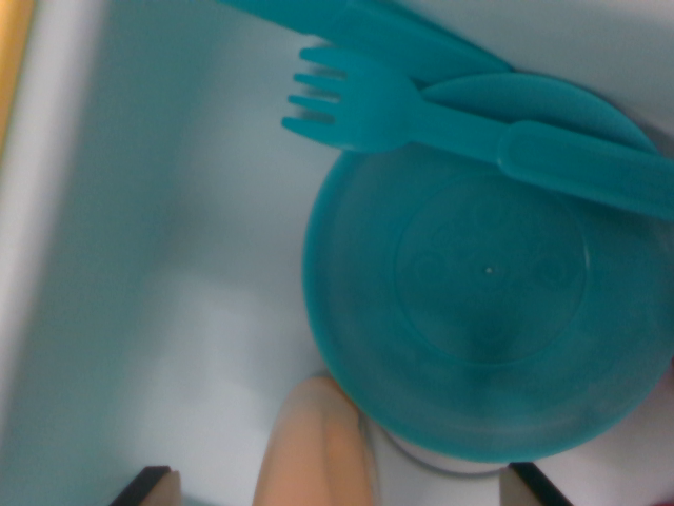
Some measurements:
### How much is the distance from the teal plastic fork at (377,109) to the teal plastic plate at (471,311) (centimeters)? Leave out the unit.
6

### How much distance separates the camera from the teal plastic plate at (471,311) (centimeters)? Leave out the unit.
17

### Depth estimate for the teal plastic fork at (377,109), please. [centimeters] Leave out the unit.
16

